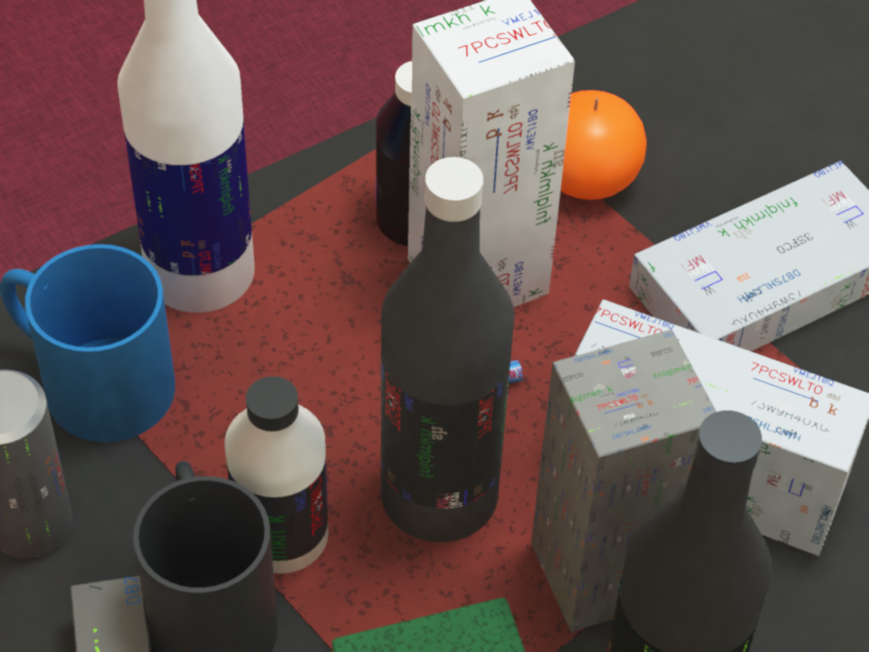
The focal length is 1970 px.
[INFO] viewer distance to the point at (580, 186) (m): 1.39
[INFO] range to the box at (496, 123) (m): 1.20
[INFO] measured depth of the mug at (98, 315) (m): 1.31
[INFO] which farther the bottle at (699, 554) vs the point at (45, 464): point at (45, 464)
